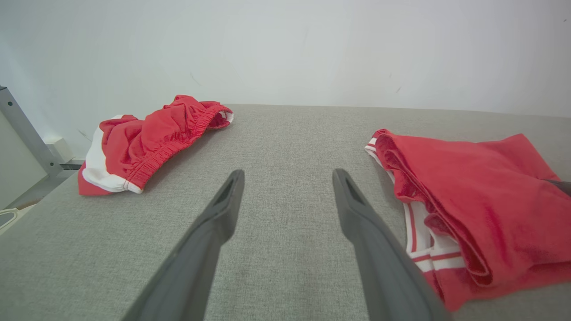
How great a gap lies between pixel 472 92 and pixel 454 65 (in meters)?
0.10

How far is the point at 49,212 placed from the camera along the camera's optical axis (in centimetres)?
23.9

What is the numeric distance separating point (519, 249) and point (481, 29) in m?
0.61

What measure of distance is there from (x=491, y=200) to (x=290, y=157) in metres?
0.21

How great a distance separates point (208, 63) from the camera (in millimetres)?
586

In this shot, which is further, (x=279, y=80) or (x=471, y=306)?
(x=279, y=80)

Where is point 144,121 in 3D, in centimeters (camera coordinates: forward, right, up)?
(27.8, -18.3, 6.2)

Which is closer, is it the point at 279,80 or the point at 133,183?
the point at 133,183

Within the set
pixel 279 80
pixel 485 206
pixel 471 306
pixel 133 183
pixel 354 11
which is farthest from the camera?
pixel 279 80

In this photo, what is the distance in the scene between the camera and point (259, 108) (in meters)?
0.45

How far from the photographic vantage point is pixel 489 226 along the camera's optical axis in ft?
0.54

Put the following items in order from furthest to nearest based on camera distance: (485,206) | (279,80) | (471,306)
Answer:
(279,80), (485,206), (471,306)

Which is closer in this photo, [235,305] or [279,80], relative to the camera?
[235,305]

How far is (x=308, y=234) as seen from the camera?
0.666 ft

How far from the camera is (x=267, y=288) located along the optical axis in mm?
171

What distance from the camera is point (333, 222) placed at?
21.1 centimetres

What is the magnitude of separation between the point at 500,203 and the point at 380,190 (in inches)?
3.91

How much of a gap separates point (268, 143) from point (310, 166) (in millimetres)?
78

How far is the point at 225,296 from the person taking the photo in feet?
0.55

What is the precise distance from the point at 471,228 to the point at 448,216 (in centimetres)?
1.7

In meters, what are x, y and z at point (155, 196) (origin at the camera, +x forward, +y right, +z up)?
(0.243, -0.146, -0.031)

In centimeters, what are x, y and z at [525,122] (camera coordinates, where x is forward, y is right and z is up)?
(39.6, 46.5, 9.0)

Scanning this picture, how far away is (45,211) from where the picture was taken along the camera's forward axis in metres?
0.24
